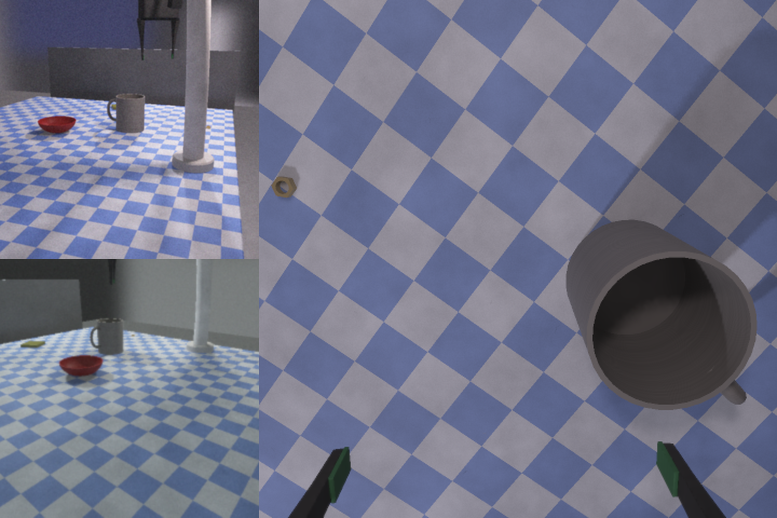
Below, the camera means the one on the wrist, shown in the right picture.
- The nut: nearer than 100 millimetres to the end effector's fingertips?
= No
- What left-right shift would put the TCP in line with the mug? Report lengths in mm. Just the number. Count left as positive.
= -112
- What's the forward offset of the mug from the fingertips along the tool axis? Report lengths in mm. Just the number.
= 199
